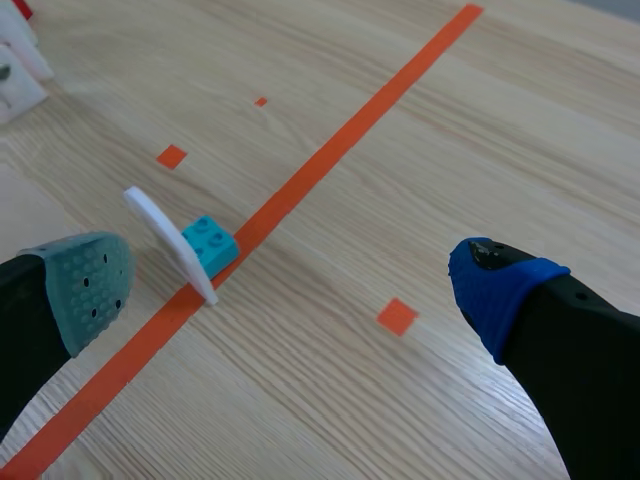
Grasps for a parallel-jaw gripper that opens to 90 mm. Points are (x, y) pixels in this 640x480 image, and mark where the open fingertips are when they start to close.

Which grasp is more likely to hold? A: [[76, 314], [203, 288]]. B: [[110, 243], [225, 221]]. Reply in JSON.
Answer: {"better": "B", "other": "misses"}

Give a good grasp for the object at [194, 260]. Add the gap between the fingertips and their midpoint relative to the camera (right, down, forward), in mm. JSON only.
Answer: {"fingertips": [[145, 261], [200, 225]], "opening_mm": 34, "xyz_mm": [-82, 2, 210]}

